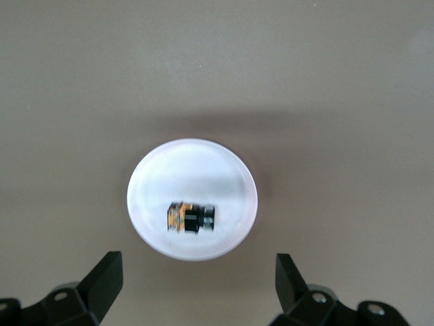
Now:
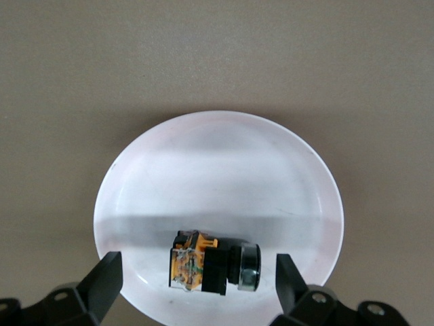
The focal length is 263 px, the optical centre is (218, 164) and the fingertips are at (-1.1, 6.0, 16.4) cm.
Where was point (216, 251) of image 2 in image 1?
[191, 211]
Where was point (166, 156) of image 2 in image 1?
[163, 163]
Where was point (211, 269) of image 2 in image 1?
[188, 220]
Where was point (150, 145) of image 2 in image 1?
[155, 157]
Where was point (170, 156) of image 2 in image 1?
[165, 163]
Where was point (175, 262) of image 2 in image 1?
[170, 217]
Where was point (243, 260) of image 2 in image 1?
[205, 214]
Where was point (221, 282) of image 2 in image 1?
[194, 226]
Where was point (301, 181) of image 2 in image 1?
[237, 174]
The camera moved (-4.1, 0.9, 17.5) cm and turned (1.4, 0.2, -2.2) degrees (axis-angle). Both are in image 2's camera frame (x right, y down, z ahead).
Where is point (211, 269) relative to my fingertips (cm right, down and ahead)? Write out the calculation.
In image 1: (188, 220)
Lens distortion: small
Corrected for the turn = (188, 220) rotated by (-1.4, -0.2, 2.2) degrees = (185, 226)
Parallax in y = 226 - 269 = -43 px
Pixels from centre = 226 - 164 = 62 px
Depth = (focal length * move down - pixels from centre * move ahead) / parallax = (263 * 0.9 - 62 * 17.5) / (-43) = (236.7 - 1085) / (-43) = -848.3 / (-43) = 19.7 cm
Right of the camera = (x - centre x) * depth / focal length = (211 - 218) * 19.7 / 263 = -0.5 cm
Down from the camera = (y - centre y) * depth / focal length = (269 - 164) * 19.7 / 263 = 7.9 cm
Offset = (right, down, depth) - fingertips = (-0.5, 7.9, 19.7) - (-1.1, 6.0, 16.4) = (0.6, 1.9, 3.3) cm
Would closing now pinch that exact spot? no
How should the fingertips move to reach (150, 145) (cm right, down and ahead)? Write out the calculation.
In image 1: (155, 157)
Lens distortion: small
Corrected for the turn = (155, 157) rotated by (-1.4, -0.2, 2.2) degrees = (154, 161)
Parallax in y = 161 - 145 = 16 px
Pixels from centre = 161 - 164 = -3 px
Depth = (focal length * move down - pixels from centre * move ahead) / parallax = (263 * 0.9 - (-3) * 17.5) / 16 = (236.7 - (-52.5)) / 16 = 289.2 / 16 = 18.1 cm
Right of the camera = (x - centre x) * depth / focal length = (150 - 218) * 18.1 / 263 = -4.7 cm
Down from the camera = (y - centre y) * depth / focal length = (145 - 164) * 18.1 / 263 = -1.3 cm
Offset = (right, down, depth) - fingertips = (-4.7, -1.3, 18.1) - (-1.1, 6.0, 16.4) = (-3.6, -7.3, 1.7) cm
Would closing now pinch that exact spot? no
